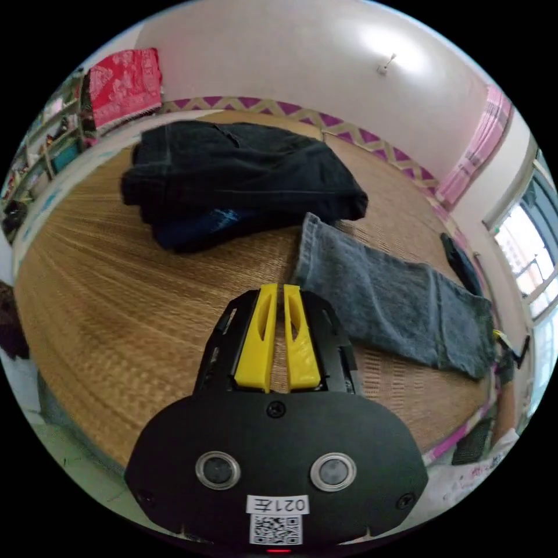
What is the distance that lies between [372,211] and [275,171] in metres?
0.39

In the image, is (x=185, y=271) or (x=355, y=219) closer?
(x=185, y=271)

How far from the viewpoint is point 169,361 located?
153 millimetres

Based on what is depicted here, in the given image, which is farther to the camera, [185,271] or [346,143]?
[346,143]

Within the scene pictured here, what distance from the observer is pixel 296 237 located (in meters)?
0.29

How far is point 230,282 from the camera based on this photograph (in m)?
0.22

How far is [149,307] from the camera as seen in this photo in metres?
0.17

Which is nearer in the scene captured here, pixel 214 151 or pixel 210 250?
pixel 214 151

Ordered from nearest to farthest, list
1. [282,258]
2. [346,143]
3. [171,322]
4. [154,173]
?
[154,173], [171,322], [282,258], [346,143]

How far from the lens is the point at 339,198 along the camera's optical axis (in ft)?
0.91

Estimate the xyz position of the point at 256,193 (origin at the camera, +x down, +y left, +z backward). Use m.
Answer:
(-0.119, 0.035, -0.196)

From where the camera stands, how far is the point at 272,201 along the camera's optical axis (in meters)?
0.22

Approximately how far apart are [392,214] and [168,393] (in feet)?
2.43

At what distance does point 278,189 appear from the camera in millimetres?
212

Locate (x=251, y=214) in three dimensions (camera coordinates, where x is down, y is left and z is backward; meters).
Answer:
(-0.101, 0.045, -0.225)

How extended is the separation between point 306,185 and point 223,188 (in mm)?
136

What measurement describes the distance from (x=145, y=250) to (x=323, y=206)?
317mm

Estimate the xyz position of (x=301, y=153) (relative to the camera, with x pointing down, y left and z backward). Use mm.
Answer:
(-225, -33, -229)

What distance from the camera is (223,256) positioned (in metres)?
0.24

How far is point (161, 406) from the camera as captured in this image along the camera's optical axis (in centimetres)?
12.4

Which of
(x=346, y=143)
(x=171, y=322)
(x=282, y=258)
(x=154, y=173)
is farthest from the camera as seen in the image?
(x=346, y=143)

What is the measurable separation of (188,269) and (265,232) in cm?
14.3
